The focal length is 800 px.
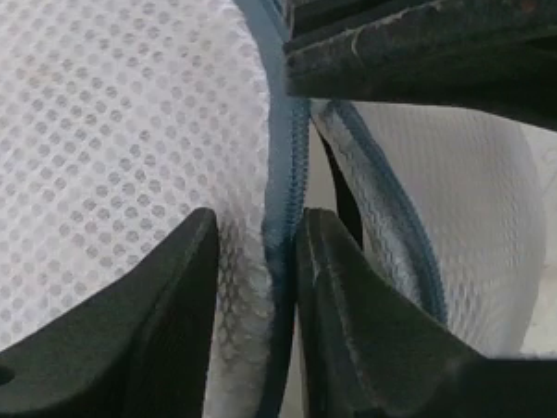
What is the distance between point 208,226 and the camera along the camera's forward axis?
13.2 cm

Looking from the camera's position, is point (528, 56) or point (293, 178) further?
point (293, 178)

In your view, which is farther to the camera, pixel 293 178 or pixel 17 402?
pixel 293 178

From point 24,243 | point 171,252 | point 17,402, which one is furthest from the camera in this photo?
point 24,243

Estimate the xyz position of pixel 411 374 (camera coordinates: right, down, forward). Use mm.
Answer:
(12, 15, 75)

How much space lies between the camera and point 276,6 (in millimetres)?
144

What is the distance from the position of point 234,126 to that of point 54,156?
0.04m

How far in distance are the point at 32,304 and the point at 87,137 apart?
0.118 feet

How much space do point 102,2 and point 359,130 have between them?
5.7 centimetres

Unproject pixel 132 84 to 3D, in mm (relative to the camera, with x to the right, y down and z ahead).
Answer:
(-28, -24, 154)

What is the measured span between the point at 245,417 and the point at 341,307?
0.05m

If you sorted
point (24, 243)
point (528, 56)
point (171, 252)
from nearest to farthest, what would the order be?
1. point (528, 56)
2. point (171, 252)
3. point (24, 243)

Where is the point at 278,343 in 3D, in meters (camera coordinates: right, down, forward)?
(0.000, 0.022, 0.137)

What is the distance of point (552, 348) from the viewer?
0.31 metres

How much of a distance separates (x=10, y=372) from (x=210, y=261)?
0.185 ft

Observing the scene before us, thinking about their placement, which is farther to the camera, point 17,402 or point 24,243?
point 24,243

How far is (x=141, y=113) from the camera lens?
0.15m

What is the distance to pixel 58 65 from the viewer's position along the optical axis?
0.16 meters

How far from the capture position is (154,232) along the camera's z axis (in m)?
0.15

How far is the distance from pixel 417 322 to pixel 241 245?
5.2 centimetres

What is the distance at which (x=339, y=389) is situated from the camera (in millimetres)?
79

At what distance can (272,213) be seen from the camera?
0.445ft

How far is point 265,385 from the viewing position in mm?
138
